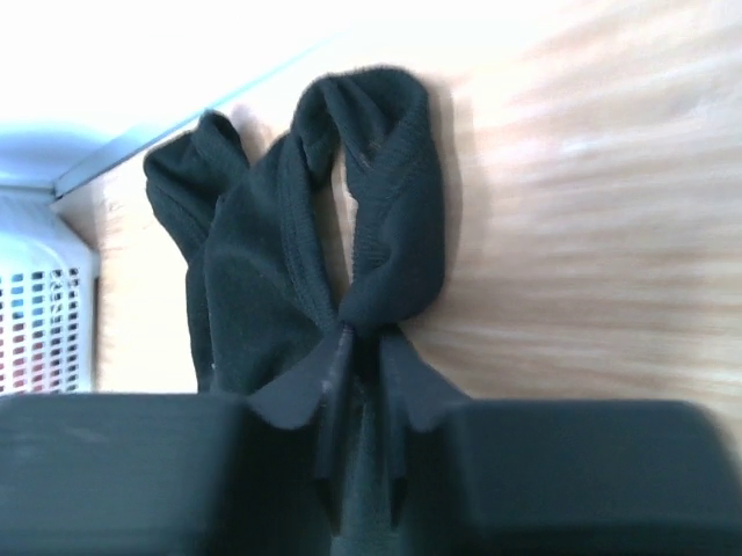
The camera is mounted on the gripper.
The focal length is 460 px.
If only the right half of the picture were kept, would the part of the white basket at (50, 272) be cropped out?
yes
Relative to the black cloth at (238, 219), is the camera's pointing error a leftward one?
no
